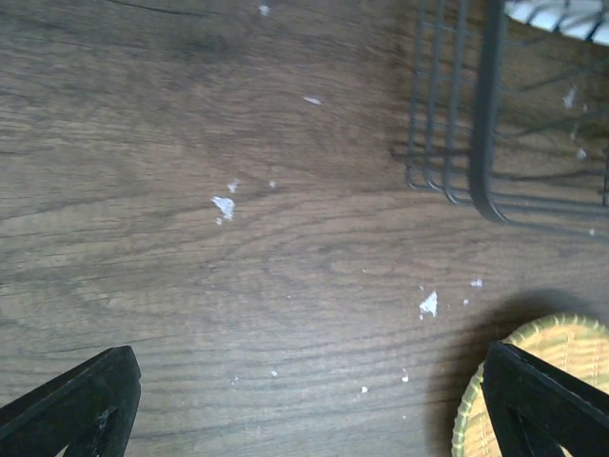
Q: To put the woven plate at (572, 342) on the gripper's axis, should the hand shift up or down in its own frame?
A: down
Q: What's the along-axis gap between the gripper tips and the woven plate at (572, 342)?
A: approx. 15.8 centimetres
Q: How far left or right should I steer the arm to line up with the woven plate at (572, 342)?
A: 21.0 centimetres right
